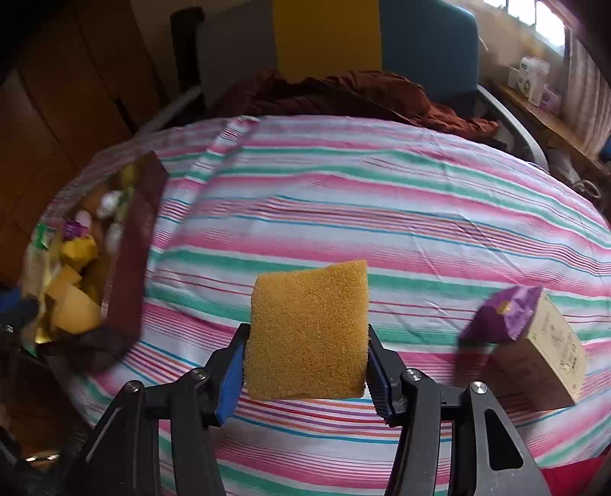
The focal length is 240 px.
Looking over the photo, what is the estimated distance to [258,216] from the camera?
234 millimetres

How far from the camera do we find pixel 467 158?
0.26m

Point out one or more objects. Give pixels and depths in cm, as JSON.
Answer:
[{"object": "worktop", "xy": [382, 198], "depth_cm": 23.1}]

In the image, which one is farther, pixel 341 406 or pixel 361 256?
pixel 361 256

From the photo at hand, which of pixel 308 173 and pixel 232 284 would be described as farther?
pixel 308 173

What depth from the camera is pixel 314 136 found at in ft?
1.00

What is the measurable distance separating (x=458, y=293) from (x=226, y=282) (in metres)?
0.21

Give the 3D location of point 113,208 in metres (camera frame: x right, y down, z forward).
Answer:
(-0.297, -0.091, 0.269)

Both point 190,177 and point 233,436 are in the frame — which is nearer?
point 233,436

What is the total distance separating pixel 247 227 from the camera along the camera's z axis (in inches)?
9.02

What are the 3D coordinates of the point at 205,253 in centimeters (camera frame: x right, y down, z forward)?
(-9.7, -1.4, 21.9)

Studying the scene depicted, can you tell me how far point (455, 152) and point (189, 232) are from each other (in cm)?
37.7

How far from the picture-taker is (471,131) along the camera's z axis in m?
0.34

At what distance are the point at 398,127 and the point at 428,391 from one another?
374 millimetres

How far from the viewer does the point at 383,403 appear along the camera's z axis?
0.07 metres

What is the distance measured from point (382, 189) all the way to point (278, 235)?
0.12 metres

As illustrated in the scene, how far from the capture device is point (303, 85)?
0.41 meters

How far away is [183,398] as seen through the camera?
6.2 centimetres
